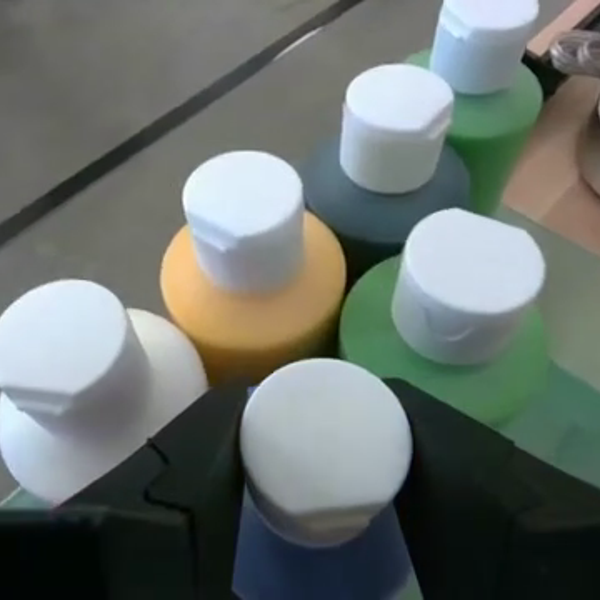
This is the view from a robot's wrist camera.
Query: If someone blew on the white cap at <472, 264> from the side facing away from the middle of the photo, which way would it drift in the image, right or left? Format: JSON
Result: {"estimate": "left"}
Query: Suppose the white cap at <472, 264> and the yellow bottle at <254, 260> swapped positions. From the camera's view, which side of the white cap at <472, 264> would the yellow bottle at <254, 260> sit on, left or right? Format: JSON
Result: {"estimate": "right"}
